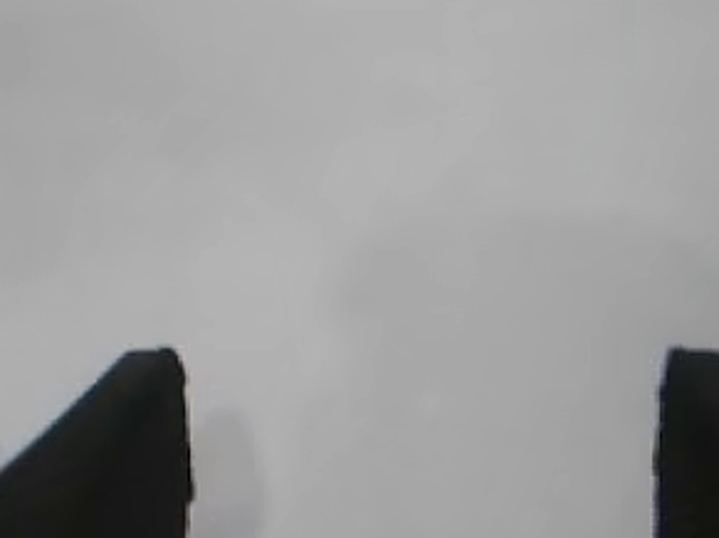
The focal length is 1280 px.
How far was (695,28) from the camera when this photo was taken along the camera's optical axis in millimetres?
333

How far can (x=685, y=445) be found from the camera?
0.369 ft

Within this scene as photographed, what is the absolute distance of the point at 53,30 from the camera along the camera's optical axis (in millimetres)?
283

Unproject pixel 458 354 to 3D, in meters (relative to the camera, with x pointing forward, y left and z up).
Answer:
(0.280, -0.022, -0.018)

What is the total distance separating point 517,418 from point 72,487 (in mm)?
192

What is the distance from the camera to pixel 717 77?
330 mm

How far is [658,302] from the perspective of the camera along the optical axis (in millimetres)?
301

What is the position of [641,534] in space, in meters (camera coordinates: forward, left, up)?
(0.278, -0.061, -0.057)

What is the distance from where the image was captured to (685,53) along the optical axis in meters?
0.329

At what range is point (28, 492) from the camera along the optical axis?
95mm

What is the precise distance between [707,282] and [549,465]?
0.214 feet

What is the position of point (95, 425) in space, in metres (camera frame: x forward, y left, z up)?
(0.105, 0.021, -0.012)

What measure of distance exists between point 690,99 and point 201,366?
14.6 cm

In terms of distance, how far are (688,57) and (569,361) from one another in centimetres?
9.6

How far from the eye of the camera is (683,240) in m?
0.309

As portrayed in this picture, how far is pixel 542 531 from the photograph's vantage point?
0.271 m
